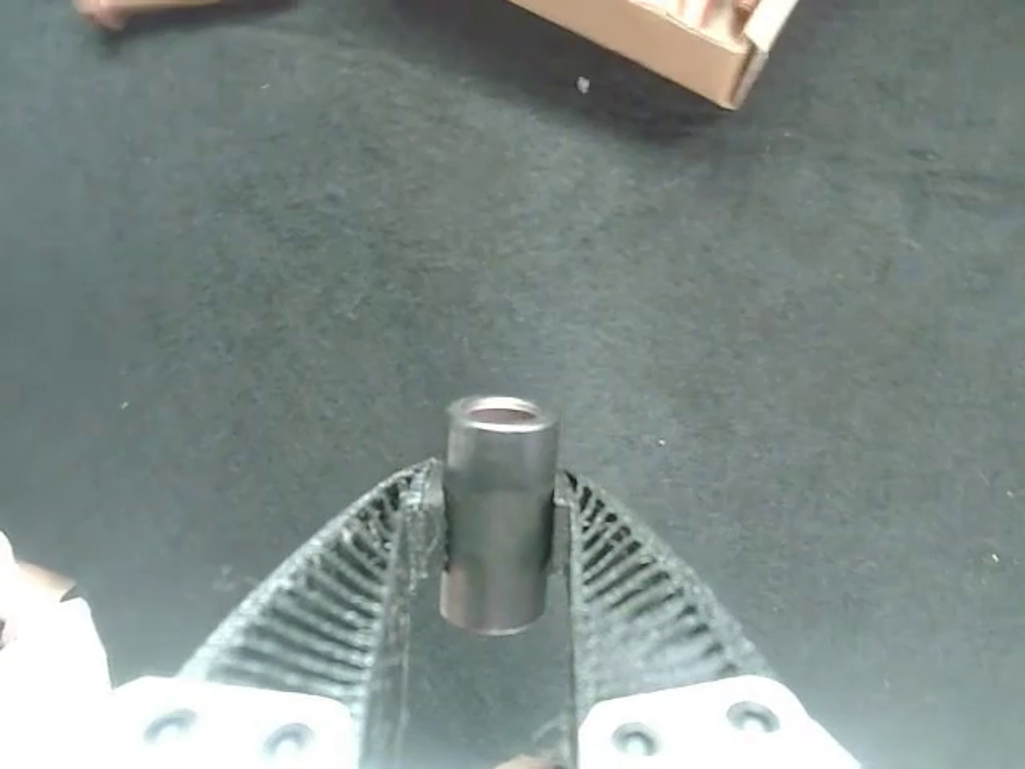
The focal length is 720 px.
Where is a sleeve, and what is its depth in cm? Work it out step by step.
Position in the image: (500, 531)
Edge pixels: (445, 512), (552, 518)
Span in pixels = sqrt((552 - 445)**2 + (518 - 512)**2) = 107 px
Physical span ~ 1.8 cm
Depth = focal length * physical span / span in pixels = 720 * 1.8 / 107 = 12.1 cm
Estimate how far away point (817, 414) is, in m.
0.234
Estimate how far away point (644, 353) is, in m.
0.243
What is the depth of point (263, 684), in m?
0.083
